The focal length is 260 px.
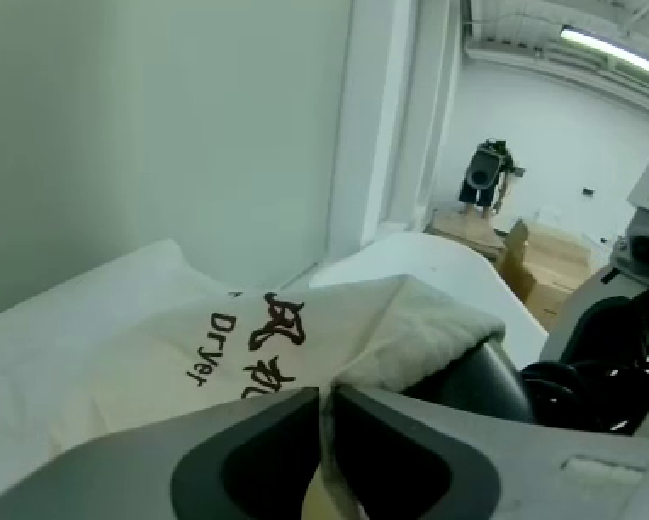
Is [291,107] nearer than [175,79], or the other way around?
[175,79]

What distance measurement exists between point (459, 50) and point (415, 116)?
6.597 feet

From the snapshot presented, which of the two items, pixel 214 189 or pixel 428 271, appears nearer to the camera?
pixel 214 189

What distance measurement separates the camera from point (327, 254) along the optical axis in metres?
1.299

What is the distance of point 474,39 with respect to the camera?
8.638ft

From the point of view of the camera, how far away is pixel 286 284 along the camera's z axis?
3.354 ft

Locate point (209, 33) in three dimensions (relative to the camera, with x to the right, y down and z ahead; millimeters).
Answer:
(-242, -470, 404)

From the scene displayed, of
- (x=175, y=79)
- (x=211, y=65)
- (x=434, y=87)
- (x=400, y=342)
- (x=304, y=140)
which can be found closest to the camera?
(x=400, y=342)

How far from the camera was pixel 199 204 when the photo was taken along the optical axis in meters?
0.551

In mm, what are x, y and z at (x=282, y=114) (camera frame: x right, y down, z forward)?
(-125, -432, 697)

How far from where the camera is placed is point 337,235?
1.236 m

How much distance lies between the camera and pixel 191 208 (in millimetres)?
534

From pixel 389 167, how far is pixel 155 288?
6.075 feet

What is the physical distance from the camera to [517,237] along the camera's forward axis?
161.7 cm

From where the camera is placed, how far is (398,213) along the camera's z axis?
2.109 meters

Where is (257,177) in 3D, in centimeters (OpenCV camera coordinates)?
(-19.1, -23.3, 69.6)

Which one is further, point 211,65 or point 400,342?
point 211,65

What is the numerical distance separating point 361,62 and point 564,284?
1.649 m

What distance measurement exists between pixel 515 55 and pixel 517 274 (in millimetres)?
3450

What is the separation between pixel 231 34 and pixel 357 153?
0.690 m

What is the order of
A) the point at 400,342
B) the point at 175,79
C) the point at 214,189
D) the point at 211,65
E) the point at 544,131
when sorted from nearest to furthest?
the point at 400,342 → the point at 175,79 → the point at 211,65 → the point at 214,189 → the point at 544,131

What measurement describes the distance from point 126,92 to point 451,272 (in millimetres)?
1527

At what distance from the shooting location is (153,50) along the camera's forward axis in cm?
33.0
